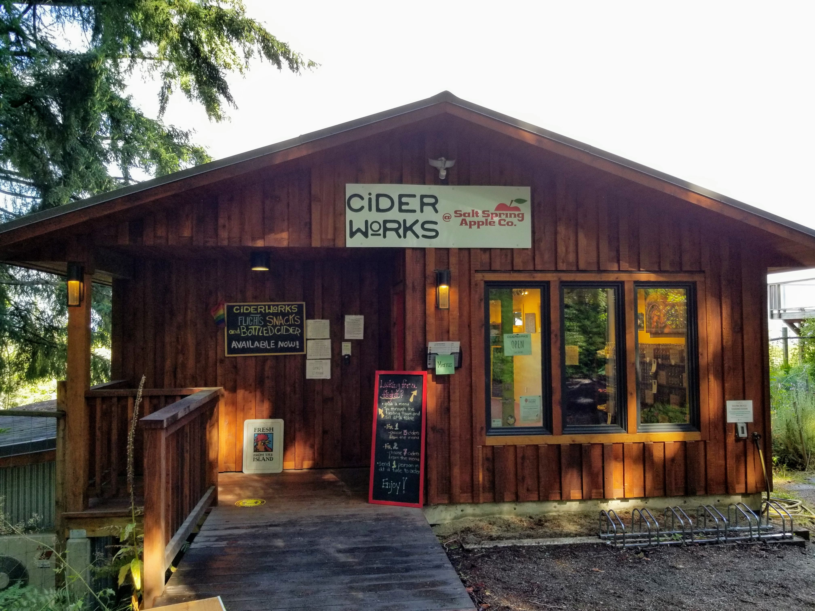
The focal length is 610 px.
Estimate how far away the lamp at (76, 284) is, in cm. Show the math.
Edge pixels: (75, 262), (74, 306)
True size ≈ 38.7 cm
Size in pixels = √((75 − 74)² + (306 − 262)²) = 44 px
Depth = focal length × true size ÷ size in pixels = 610 × 38.7 ÷ 44 = 536.5 cm
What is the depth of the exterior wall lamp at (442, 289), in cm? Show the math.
Edge pixels: (442, 269), (442, 309)
True size ≈ 38.0 cm
Size in pixels = 309 − 269 = 40 px
Depth = focal length × true size ÷ size in pixels = 610 × 38.0 ÷ 40 = 579.5 cm
